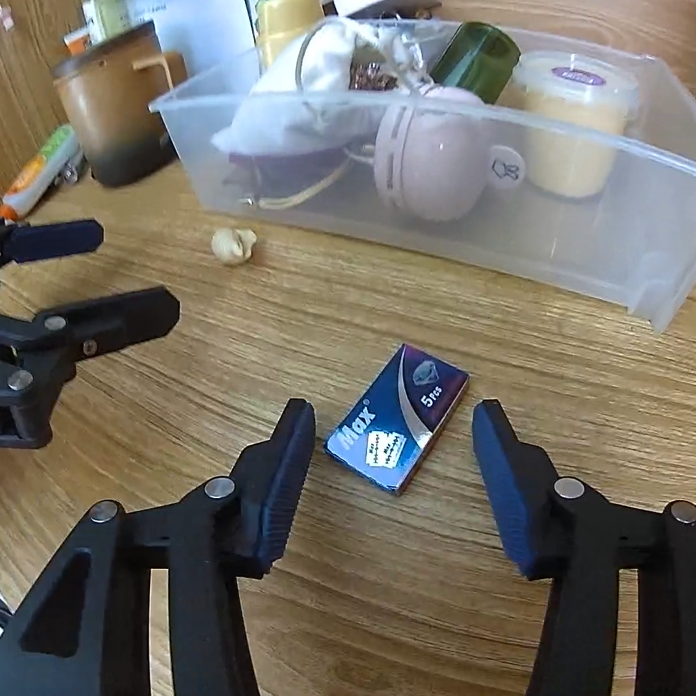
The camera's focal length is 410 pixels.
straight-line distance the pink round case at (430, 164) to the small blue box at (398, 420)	8.9 cm
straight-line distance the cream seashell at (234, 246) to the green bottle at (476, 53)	16.2 cm
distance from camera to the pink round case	13.8 cm
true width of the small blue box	2.7 cm
